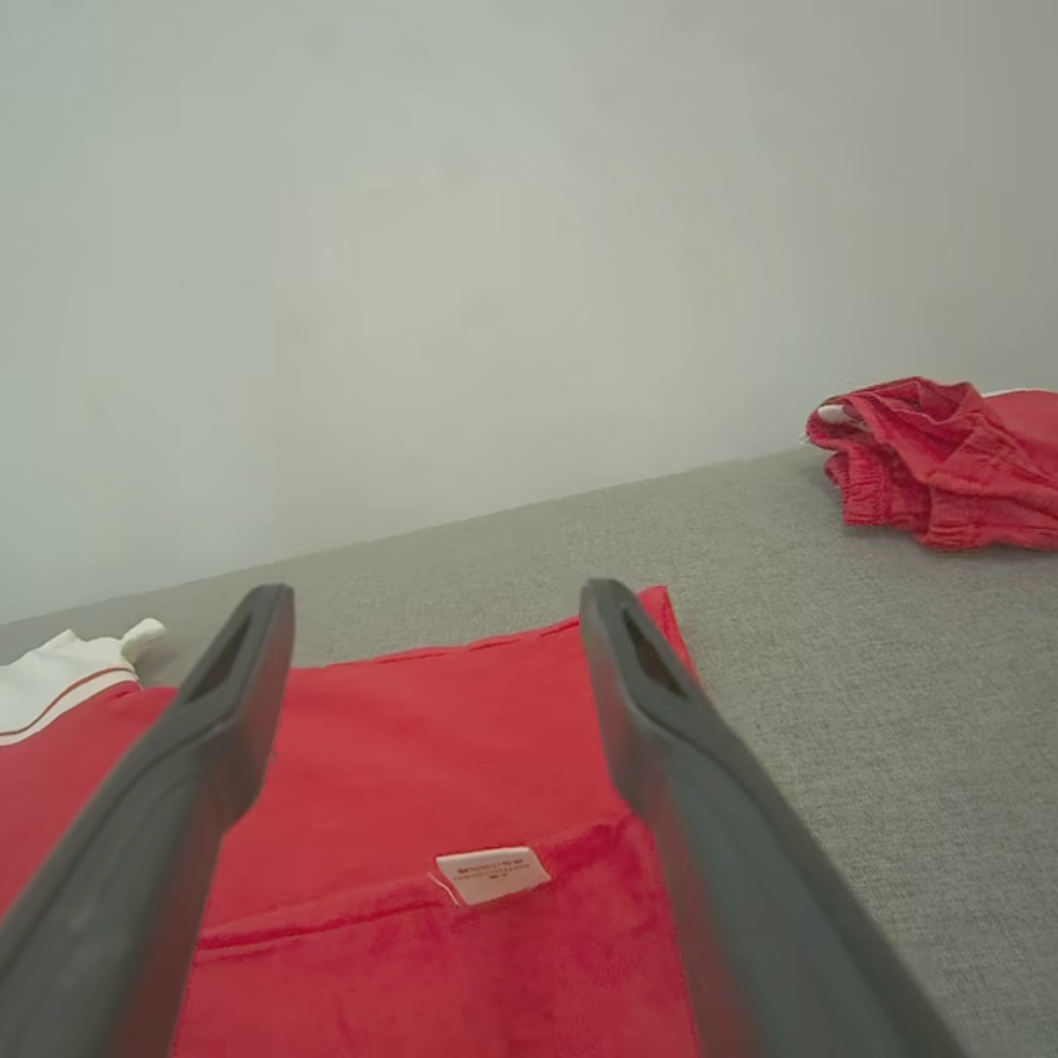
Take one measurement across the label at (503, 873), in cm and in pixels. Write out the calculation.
Physical span ≈ 2.7 cm
Endpoints: (450, 881), (543, 868)
Span in pixels = √((543 - 450)² + (881 - 868)²) = 94 px
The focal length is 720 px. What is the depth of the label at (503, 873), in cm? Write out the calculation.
Distance = focal length · physical span / span in pixels = 720 · 2.7 / 94 = 20.7 cm
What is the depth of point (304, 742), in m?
0.299
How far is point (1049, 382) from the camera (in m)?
0.581
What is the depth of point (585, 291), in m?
0.587
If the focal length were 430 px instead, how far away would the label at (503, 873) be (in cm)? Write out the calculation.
Distance = focal length · physical span / span in pixels = 430 · 2.7 / 94 = 12.4 cm
